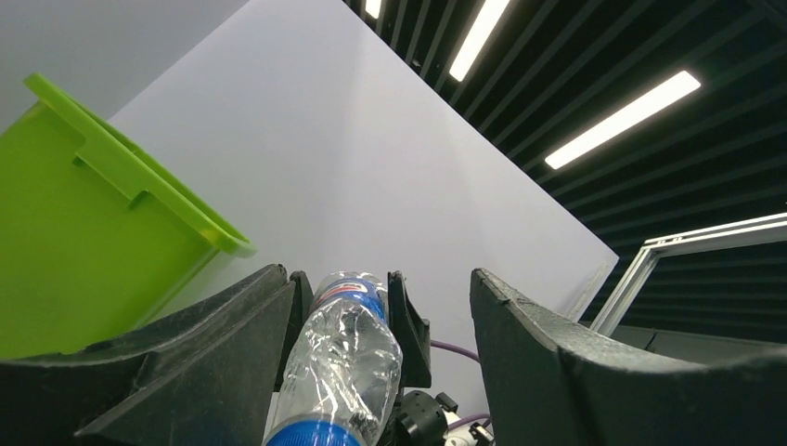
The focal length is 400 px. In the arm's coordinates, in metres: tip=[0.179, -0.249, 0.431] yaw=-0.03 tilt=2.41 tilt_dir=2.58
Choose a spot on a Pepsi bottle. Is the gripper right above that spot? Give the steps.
Pepsi bottle: at (339, 372)
Going straight down, the gripper lands at: (294, 374)
Error right in the image ≈ 0.011 m
Error up in the image ≈ 0.009 m
Image right, in the arm's axes = (cos(yaw), sin(yaw)) = (cos(-0.03), sin(-0.03)) = (1.000, -0.030)
Image up, in the arm's axes = (-sin(yaw), cos(yaw)) = (0.030, 1.000)
Move = error right × image right + error up × image up = 0.011 × (1.000, -0.030) + 0.009 × (0.030, 1.000) = (0.011, 0.009) m
Goal = tip + move = (0.179, -0.249) + (0.011, 0.009) = (0.190, -0.240) m
Distance to move = √(0.011² + 0.009²) = 0.014 m
Lined up (within 0.02 m)? 0.014 < 0.02, so yes
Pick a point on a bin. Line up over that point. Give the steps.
Bin: at (83, 242)
Going straight down, the gripper lands at: (294, 374)
Error right in the image ≈ -0.321 m
Error up in the image ≈ 0.263 m
Image right, in the arm's axes = (cos(yaw), sin(yaw)) = (cos(-0.03), sin(-0.03)) = (1.000, -0.030)
Image up, in the arm's axes = (-sin(yaw), cos(yaw)) = (0.030, 1.000)
Move = error right × image right + error up × image up = -0.321 × (1.000, -0.030) + 0.263 × (0.030, 1.000) = (-0.313, 0.273) m
Goal = tip + move = (0.179, -0.249) + (-0.313, 0.273) = (-0.134, 0.024) m
Distance to move = √((-0.313)² + 0.273²) = 0.415 m
Lined up to begin with (within 0.02 m)? 0.415 ≥ 0.02, so no
